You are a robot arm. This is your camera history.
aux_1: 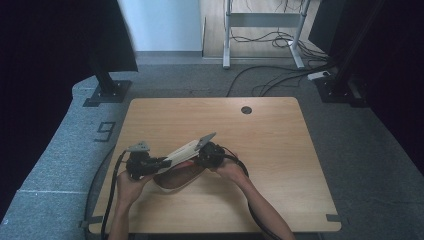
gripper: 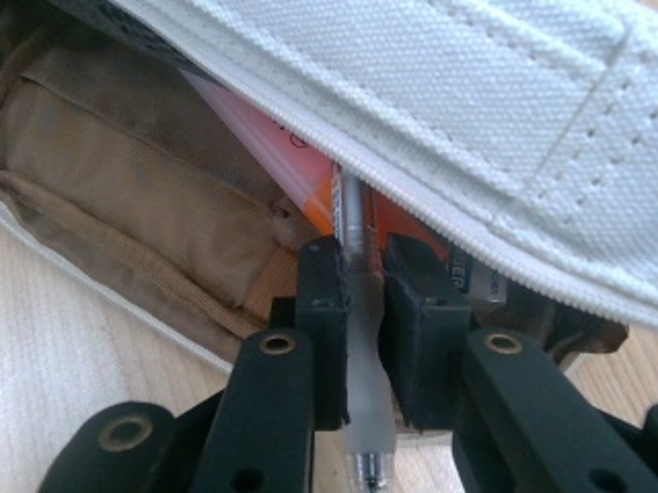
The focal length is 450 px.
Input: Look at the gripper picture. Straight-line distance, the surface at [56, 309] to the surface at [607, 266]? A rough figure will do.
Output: Roughly 16 centimeters
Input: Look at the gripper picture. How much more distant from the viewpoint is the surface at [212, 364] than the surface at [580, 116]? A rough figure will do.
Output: Roughly 6 centimeters
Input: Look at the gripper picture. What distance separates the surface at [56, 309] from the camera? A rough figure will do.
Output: Roughly 15 centimeters
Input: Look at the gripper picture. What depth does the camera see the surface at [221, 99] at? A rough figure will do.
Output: Roughly 12 centimeters
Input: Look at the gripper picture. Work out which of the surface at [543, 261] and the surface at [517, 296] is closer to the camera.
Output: The surface at [543, 261]
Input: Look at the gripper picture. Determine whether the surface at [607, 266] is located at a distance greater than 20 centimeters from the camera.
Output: No
